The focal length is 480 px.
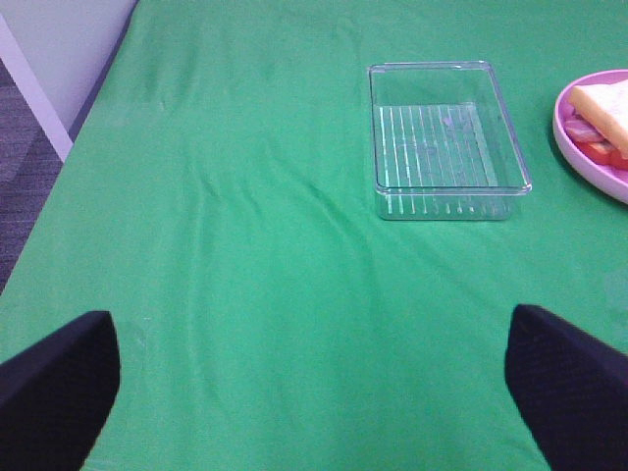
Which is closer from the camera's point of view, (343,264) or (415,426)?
(415,426)

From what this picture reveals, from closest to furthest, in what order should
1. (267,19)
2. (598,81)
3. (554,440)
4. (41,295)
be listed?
(554,440) < (41,295) < (598,81) < (267,19)

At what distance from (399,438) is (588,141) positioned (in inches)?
13.49

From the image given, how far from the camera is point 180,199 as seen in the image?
0.485 metres

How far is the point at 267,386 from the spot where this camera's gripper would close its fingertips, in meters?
0.263

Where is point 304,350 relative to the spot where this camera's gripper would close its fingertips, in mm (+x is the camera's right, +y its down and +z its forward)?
(-6, 75, 258)

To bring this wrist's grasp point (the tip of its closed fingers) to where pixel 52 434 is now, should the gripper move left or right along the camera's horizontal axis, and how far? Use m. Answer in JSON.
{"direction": "left", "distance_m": 0.049}

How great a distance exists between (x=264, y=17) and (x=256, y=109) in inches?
8.35

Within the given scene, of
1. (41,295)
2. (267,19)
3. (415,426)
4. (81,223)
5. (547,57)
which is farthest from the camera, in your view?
(267,19)

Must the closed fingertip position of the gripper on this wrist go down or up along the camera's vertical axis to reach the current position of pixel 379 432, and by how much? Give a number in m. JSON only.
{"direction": "down", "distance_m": 0.120}

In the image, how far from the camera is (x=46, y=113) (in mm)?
559

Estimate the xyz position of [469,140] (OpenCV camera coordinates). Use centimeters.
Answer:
(17.0, -7.9, 52.7)

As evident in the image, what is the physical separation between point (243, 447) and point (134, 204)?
259 mm

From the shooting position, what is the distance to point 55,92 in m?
0.558

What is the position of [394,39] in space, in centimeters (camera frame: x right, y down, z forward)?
(11.2, -23.6, 66.0)

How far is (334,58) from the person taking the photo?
2.088 ft

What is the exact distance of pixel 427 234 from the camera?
0.447m

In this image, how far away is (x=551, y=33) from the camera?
65.5 centimetres

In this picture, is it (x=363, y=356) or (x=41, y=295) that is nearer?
(x=363, y=356)

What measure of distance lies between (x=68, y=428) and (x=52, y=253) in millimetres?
397

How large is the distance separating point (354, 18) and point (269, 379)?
1.748 ft

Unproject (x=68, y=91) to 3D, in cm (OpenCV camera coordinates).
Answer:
(-29.1, -14.5, 58.2)

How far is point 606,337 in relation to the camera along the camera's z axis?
0.379m

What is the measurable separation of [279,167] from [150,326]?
20.5cm

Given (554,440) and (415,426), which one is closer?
(554,440)

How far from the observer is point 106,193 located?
493 mm

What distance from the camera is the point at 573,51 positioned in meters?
0.628
